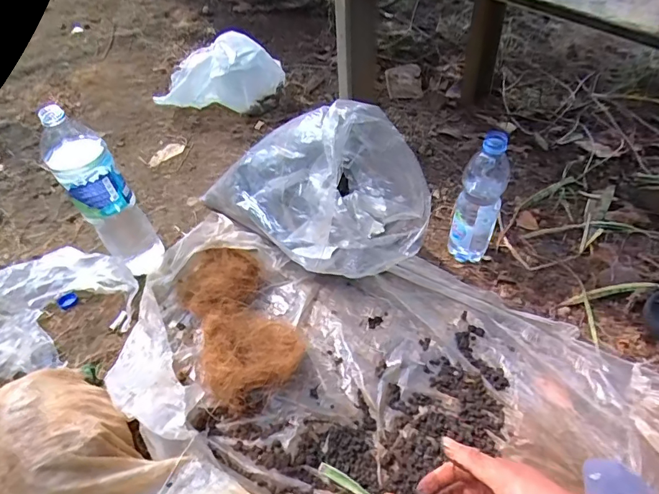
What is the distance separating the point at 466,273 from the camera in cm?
78.4

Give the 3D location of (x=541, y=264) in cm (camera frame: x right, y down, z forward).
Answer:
(35.8, 3.0, 77.7)

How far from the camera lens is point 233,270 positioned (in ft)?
2.440

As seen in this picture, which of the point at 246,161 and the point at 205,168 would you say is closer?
the point at 246,161

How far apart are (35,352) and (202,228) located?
337 mm

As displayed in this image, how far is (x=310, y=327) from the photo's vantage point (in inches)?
28.67

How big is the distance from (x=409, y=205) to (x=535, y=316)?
0.831 feet

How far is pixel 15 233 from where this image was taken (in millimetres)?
952

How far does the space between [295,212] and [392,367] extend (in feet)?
0.931

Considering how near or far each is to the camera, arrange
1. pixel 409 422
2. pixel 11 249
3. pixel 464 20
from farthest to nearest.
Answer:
pixel 464 20 > pixel 11 249 > pixel 409 422

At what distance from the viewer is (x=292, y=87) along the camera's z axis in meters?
1.262

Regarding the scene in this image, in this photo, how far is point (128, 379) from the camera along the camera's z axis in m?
0.639

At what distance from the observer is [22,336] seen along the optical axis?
0.687 metres

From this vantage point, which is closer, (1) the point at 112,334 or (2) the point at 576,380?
(2) the point at 576,380

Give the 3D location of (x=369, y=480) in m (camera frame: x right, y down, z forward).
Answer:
(0.050, 0.289, 0.569)

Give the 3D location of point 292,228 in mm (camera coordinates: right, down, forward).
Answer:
(-60, -30, 742)

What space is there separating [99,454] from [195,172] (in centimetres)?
67.2

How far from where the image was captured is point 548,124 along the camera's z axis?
40.71 inches

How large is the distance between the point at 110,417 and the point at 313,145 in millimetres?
445

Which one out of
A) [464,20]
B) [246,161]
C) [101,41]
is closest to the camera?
[246,161]

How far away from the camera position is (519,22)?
1.269 meters

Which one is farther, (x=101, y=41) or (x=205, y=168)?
(x=101, y=41)

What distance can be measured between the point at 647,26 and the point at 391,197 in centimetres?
39.4
